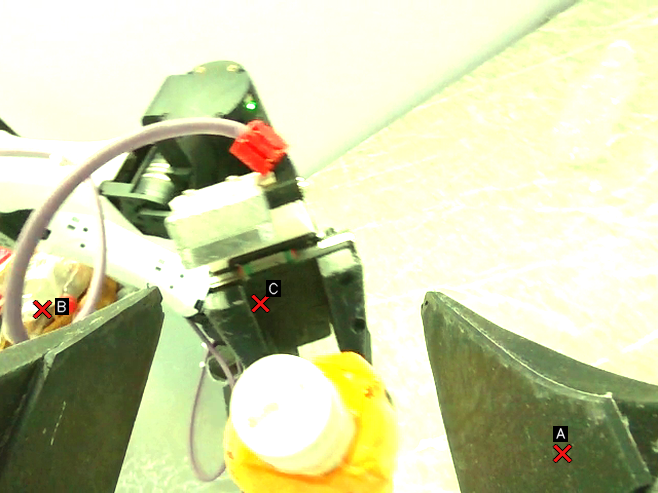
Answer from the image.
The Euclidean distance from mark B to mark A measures 0.970 m.
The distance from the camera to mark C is 0.245 m.
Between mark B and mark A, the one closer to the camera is mark A.
